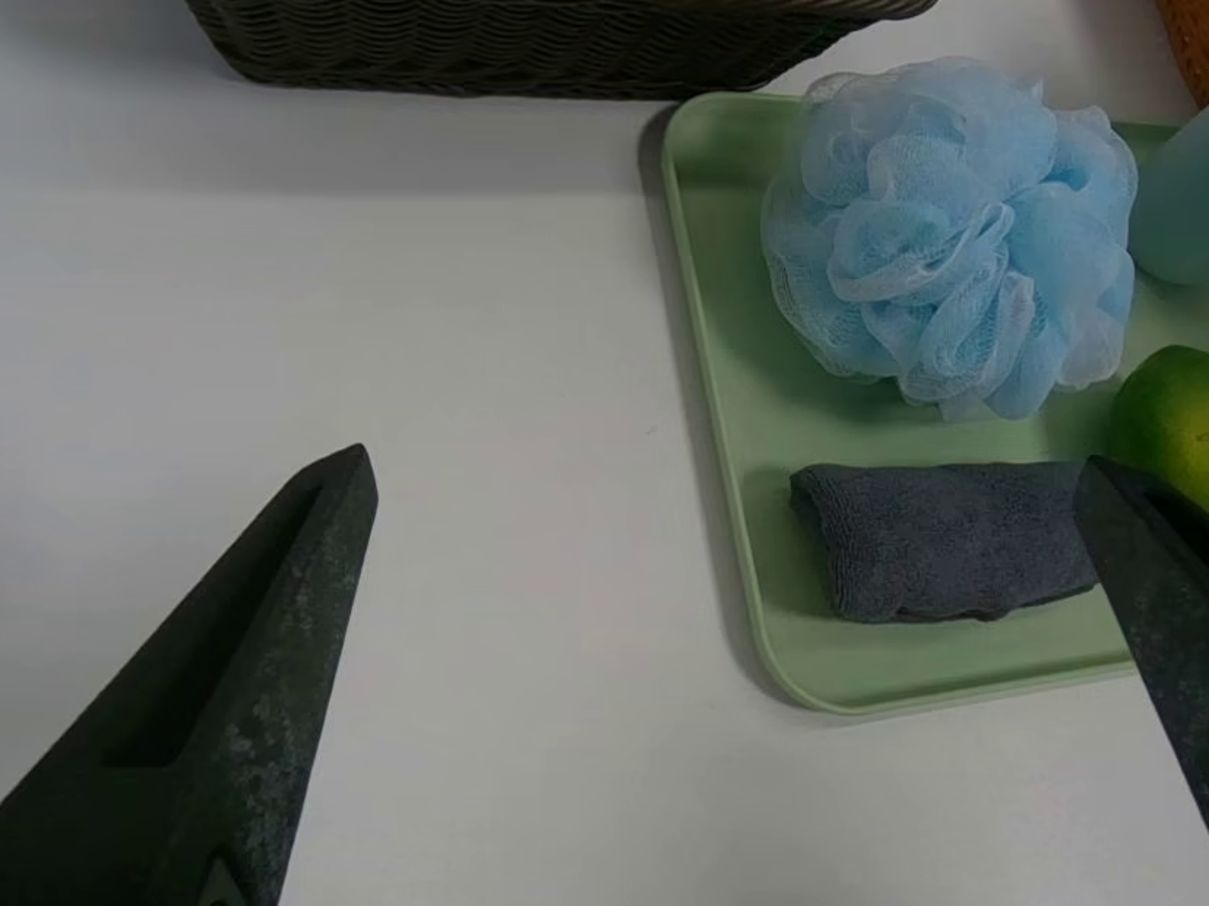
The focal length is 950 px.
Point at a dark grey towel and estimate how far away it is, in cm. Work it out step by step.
Position in the image: (952, 535)
Opposite edges: (942, 466), (944, 618)
Size in the image = sqrt((944 - 942)**2 + (618 - 466)**2) = 152 px
Physical size ~ 5.4 cm
Depth = focal length * physical size / size in the image = 950 * 5.4 / 152 = 33.8 cm
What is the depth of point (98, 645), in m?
0.29
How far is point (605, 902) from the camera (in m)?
0.30
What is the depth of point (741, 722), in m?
0.34
